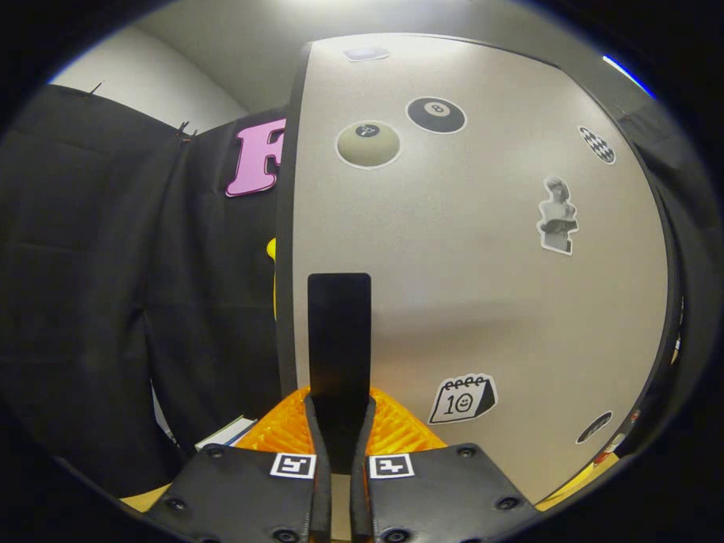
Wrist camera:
Q: between the shoe cabinet door at (480, 288) and the spot at pixel (183, 119) which is further from camera
A. the spot at pixel (183, 119)
B. the shoe cabinet door at (480, 288)
A: A
Q: Which is farther away in this picture, the spot at pixel (266, 140) or the spot at pixel (538, 318)?
A. the spot at pixel (538, 318)
B. the spot at pixel (266, 140)
A: B
Q: Would the spot at pixel (134, 300) be farther from the viewpoint than the spot at pixel (405, 354)?
A. Yes
B. No
A: A
Q: How far away from the viewer does the spot at pixel (532, 384) sit?
A. 0.509 meters
B. 0.324 meters
C. 0.131 meters
D. 0.207 meters
A: C
Q: Estimate, in the real 3D scene, the distance from the spot at pixel (266, 140) to the shoe cabinet door at (480, 288).
A. 0.809 meters
B. 0.466 meters
A: A
Q: Tell me the distance from the camera to the spot at pixel (477, 288).
A. 0.257 meters
B. 0.139 meters
C. 0.076 meters
D. 0.473 meters
A: B
Q: Tell me how far it is between the spot at pixel (538, 318) and the spot at pixel (134, 300).
A. 0.941 meters
B. 0.550 meters
A: A
